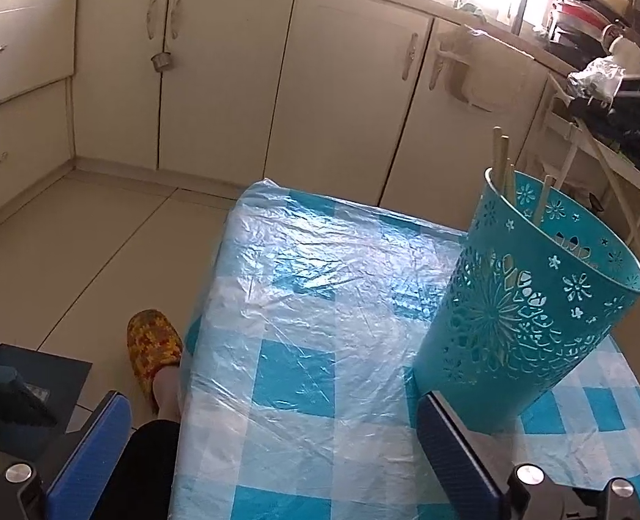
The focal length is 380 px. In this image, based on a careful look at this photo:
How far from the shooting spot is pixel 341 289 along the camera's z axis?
13.13 inches

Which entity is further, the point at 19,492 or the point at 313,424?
the point at 313,424

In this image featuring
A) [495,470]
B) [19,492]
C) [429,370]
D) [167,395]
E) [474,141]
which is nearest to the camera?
[19,492]

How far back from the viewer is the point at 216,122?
3.482ft

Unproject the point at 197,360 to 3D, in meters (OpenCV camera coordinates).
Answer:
(-0.082, 0.068, 0.239)

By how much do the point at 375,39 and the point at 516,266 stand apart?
919 mm

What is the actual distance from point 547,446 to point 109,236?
42.73 inches

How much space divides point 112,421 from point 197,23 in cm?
111.0

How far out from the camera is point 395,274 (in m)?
0.373

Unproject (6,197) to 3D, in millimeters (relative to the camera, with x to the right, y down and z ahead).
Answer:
(-955, -222, 855)

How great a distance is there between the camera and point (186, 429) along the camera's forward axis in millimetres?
195

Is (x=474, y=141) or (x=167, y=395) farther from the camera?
(x=474, y=141)

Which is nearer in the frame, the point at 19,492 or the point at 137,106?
the point at 19,492

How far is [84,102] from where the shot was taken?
1.020m

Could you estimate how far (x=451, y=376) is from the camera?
0.761 ft

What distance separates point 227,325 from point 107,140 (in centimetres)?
117.1

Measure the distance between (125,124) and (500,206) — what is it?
1228 millimetres

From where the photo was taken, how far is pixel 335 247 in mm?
379

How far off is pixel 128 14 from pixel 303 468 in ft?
4.007

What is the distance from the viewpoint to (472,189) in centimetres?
107.5

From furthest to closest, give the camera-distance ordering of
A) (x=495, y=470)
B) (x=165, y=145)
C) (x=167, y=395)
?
(x=165, y=145)
(x=167, y=395)
(x=495, y=470)

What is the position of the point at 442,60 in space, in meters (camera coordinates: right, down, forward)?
(0.339, -0.532, 0.868)

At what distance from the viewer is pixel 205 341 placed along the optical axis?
0.251 meters
